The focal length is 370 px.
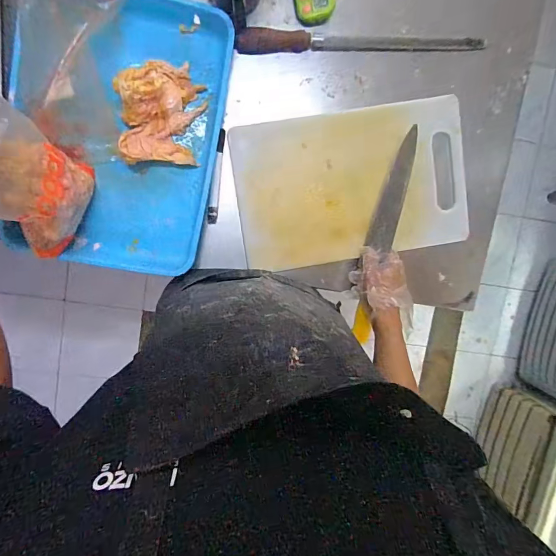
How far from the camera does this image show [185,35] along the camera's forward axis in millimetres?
563

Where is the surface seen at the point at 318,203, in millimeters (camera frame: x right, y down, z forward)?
(68, -130, 634)

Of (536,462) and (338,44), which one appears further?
(536,462)

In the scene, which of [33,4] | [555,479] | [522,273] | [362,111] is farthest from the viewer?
[522,273]

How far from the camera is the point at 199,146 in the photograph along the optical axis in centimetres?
58.6

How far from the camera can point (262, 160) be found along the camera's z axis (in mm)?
605

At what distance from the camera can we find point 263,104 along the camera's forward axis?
0.601 meters

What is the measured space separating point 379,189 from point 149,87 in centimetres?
39.8

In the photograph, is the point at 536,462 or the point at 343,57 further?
the point at 536,462

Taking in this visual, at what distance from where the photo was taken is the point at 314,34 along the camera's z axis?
0.586 m

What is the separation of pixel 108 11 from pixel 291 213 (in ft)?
1.332

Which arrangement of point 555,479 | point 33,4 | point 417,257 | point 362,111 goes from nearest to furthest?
point 33,4 < point 362,111 < point 417,257 < point 555,479

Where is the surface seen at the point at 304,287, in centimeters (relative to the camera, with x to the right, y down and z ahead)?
(4.2, 1.5, 59.4)

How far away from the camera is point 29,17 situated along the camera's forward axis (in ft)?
1.589

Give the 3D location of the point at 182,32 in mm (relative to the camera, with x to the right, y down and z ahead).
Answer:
(-151, -386, 561)

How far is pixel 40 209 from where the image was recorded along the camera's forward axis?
45.9 centimetres

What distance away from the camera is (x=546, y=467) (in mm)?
1379

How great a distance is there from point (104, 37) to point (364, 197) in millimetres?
480

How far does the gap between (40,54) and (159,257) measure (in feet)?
1.103

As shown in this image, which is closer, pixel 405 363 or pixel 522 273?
pixel 405 363

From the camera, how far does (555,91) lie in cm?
142.8

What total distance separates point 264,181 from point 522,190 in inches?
53.69

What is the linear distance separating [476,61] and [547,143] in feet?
3.544
